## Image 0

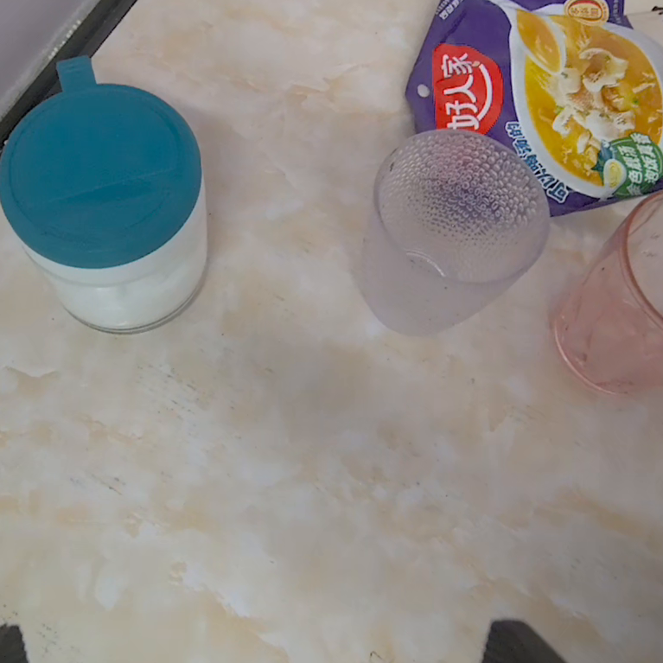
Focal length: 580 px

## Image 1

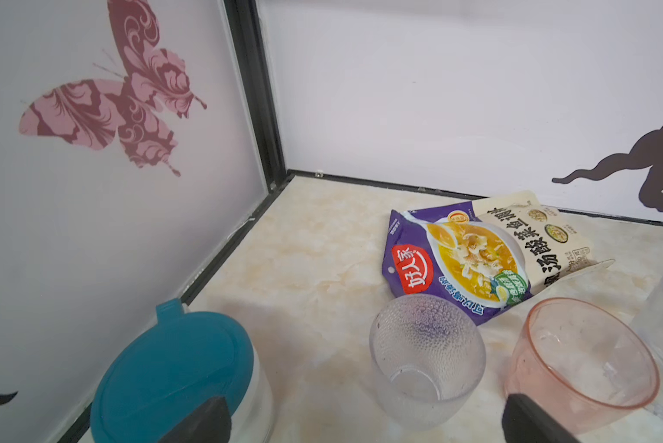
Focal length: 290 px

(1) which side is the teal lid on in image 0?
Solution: Left
